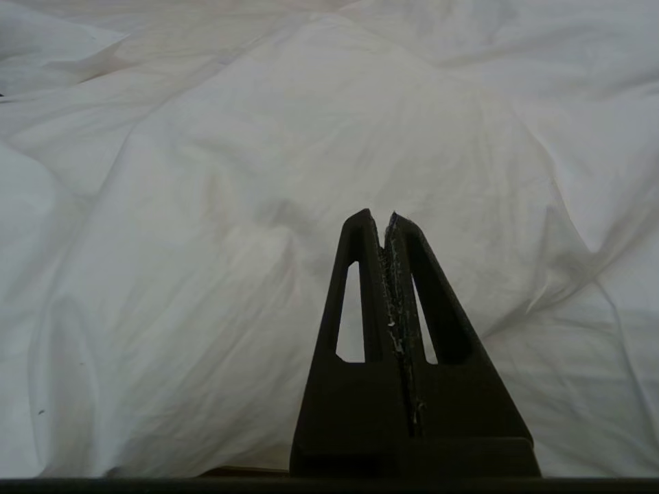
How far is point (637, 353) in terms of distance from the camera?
32.6 centimetres

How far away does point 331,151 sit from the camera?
243mm

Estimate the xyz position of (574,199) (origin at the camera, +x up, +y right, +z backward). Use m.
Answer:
(0.031, 0.158, -0.279)

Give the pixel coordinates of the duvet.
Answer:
(254, 136)

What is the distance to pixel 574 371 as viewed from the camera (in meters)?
0.336

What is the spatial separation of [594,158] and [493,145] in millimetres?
101

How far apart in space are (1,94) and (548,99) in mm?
638

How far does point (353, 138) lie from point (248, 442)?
0.185 metres

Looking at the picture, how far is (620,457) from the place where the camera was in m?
0.379

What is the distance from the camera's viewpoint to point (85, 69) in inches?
24.86

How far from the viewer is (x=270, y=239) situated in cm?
23.6

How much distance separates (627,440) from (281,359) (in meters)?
0.322

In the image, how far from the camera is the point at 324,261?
242mm

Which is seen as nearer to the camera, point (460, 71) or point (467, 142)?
point (467, 142)

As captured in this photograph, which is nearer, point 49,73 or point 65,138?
point 65,138

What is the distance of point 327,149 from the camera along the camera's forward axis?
0.798 ft

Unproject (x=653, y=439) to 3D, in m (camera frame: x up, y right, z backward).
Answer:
(-0.164, 0.275, -0.361)

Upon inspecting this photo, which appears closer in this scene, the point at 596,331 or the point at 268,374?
the point at 268,374
